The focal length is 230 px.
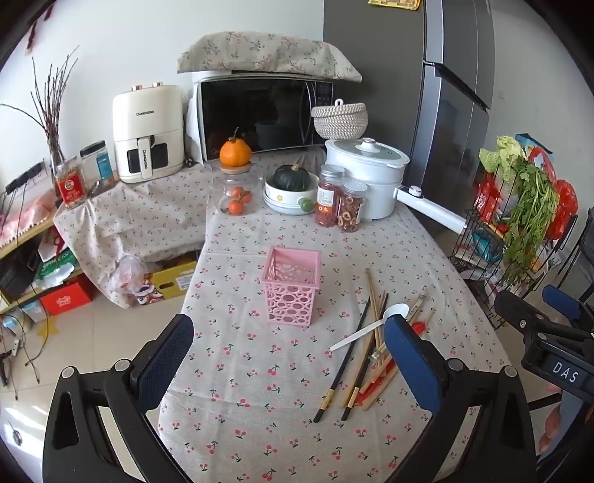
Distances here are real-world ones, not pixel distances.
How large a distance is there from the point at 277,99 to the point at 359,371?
0.725 metres

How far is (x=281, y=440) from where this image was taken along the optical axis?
20.9 cm

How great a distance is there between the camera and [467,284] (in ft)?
1.793

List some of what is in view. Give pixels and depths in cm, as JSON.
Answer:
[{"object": "white plastic spoon", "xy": [371, 327], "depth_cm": 33.4}, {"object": "white electric pot", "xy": [367, 179], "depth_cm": 51.0}, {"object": "pink openwork utensil holder", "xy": [291, 284], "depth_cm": 29.2}, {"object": "dark squash", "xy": [291, 185], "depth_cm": 57.4}, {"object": "cherry-print tablecloth", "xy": [260, 370], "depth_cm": 28.8}]

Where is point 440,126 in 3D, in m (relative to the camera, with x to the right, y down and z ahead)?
(0.517, -0.425, 0.569)

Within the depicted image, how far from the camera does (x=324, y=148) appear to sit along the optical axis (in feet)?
2.770

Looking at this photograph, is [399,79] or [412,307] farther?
[399,79]

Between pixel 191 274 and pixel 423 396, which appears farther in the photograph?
pixel 191 274

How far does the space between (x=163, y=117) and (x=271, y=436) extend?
0.759 m

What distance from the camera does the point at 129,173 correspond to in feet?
1.745

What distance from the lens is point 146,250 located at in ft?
2.030

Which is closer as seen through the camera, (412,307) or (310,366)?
(310,366)

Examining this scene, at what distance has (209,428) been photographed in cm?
21.2

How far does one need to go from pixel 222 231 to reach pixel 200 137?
0.966 ft

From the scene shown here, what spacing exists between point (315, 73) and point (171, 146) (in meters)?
0.502

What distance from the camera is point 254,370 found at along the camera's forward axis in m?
0.289

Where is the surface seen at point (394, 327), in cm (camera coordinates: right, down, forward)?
(5.1, 3.7, 9.8)

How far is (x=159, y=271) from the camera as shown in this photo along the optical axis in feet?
2.199
